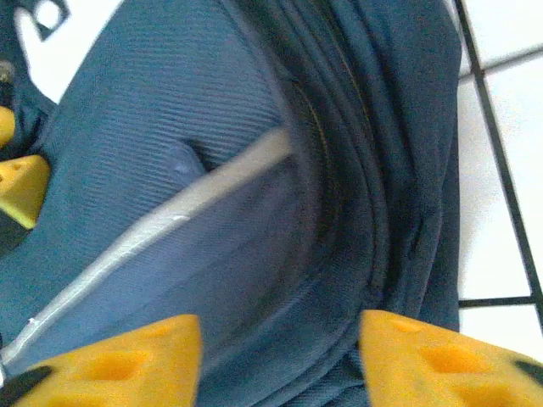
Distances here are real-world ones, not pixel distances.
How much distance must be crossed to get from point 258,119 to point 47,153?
14.3cm

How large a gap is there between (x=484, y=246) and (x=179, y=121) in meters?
0.136

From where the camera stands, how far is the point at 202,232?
0.115 metres

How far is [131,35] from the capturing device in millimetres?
139

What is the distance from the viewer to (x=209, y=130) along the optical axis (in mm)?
121

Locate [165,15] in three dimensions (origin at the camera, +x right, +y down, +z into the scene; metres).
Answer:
(-0.042, -0.075, 0.130)

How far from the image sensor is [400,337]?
7.3 centimetres

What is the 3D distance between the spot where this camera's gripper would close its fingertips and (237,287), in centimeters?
2.7

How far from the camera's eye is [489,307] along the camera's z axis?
5.49 inches

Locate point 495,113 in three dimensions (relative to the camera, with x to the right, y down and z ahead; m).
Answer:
(0.098, -0.041, 0.145)

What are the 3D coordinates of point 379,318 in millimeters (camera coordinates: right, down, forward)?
(27, 27, 82)

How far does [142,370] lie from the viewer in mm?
63

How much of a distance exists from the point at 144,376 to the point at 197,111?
91mm

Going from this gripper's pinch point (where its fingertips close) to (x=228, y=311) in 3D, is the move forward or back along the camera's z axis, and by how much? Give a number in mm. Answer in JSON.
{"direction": "forward", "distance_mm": 25}

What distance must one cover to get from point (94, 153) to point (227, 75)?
0.251ft

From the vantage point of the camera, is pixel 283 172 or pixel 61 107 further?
pixel 61 107

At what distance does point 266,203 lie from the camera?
11.1 centimetres

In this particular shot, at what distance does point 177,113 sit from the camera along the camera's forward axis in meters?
0.127

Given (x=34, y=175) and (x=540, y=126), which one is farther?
(x=34, y=175)

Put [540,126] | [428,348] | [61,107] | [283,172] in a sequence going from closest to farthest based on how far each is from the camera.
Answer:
[428,348] → [283,172] → [540,126] → [61,107]

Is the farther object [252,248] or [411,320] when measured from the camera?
[252,248]

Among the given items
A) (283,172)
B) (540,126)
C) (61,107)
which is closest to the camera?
(283,172)

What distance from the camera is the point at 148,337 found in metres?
0.076

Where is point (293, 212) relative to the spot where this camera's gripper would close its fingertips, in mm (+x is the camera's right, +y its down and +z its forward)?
(5, -33, 16)

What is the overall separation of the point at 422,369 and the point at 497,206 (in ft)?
0.360

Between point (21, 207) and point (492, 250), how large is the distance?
233 millimetres

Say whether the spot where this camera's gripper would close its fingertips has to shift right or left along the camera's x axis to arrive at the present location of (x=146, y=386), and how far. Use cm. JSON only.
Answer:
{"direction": "left", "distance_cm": 2.4}
